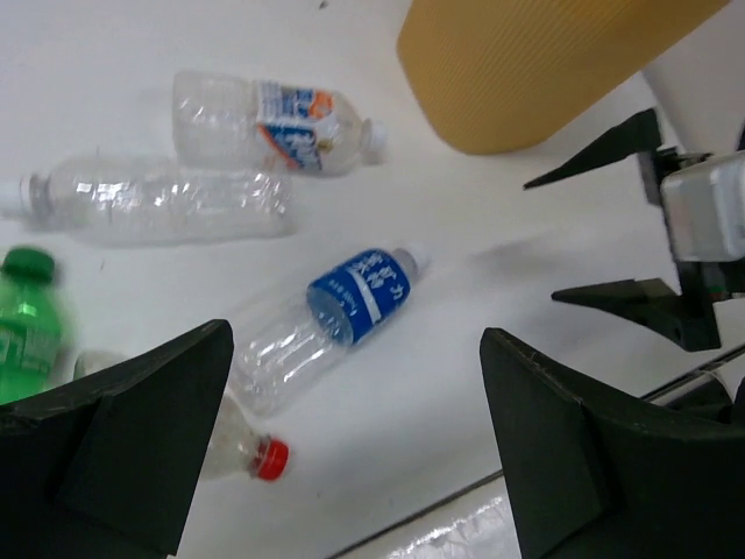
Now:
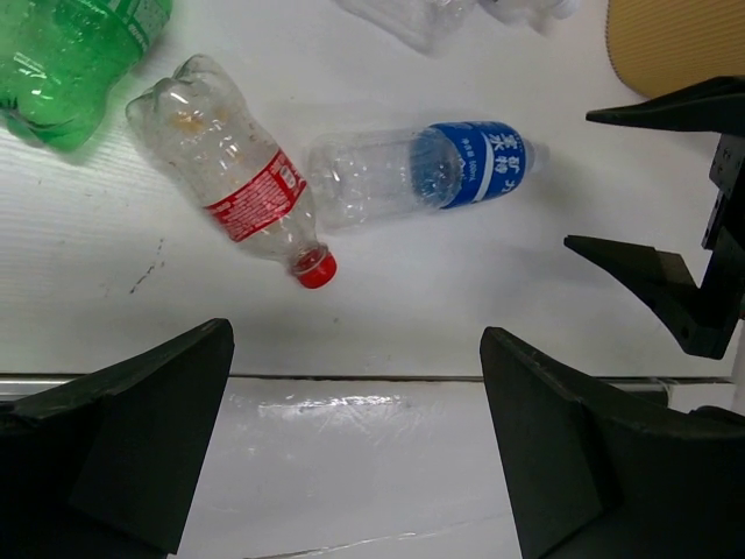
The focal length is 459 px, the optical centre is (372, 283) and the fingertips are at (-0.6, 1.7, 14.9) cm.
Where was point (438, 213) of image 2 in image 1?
[355, 349]
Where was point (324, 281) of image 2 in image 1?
[282, 465]
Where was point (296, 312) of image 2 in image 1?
[276, 508]
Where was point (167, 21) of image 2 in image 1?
[60, 336]
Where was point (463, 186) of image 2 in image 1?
[352, 318]
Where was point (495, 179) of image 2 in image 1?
[378, 295]
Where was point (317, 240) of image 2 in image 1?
[253, 432]
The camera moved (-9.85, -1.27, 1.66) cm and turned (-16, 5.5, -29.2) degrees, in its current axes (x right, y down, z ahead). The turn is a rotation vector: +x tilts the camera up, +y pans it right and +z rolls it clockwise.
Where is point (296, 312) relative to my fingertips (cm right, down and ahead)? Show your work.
Same point in image 1: (276, 508)
Lens distortion: small
Corrected for the turn = (276, 508) rotated by (16, -5.5, 29.2) degrees = (176, 294)
Parallax in x = 176 - 296 = -120 px
Pixels from centre = 176 - 372 = -196 px
Depth = (focal length * move right - pixels from centre * move ahead) / parallax = (459 * (-9.85) - (-196) * 1.66) / (-120) = (-4521.15 - (-325.36)) / (-120) = -4195.79 / (-120) = 35.0 cm
Right of the camera = (x - centre x) * depth / focal length = (296 - 372) * 35.0 / 459 = -5.8 cm
Down from the camera = (y - centre y) * depth / focal length = (312 - 283) * 35.0 / 459 = 2.2 cm
From the fingertips = (right, down, depth) - fingertips = (-5.8, 2.2, 35.0) - (-0.6, 1.7, 14.9) = (-5.2, 0.5, 20.1) cm
Between the fingers? no
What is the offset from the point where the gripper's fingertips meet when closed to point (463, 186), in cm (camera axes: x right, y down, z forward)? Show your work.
Same point in image 1: (352, 318)
Lens distortion: small
Corrected for the turn = (352, 318) rotated by (16, -5.5, 29.2) degrees = (326, 168)
Parallax in x = 326 - 463 = -137 px
Pixels from centre = 326 - 372 = -46 px
Depth = (focal length * move right - pixels from centre * move ahead) / parallax = (459 * (-9.85) - (-46) * 1.66) / (-137) = (-4521.15 - (-76.36)) / (-137) = -4444.79 / (-137) = 32.4 cm
Right of the camera = (x - centre x) * depth / focal length = (463 - 372) * 32.4 / 459 = 6.4 cm
Down from the camera = (y - centre y) * depth / focal length = (186 - 283) * 32.4 / 459 = -6.8 cm
From the fingertips = (right, down, depth) - fingertips = (6.4, -6.8, 32.4) - (-0.6, 1.7, 14.9) = (7.0, -8.5, 17.5) cm
Between the fingers? no
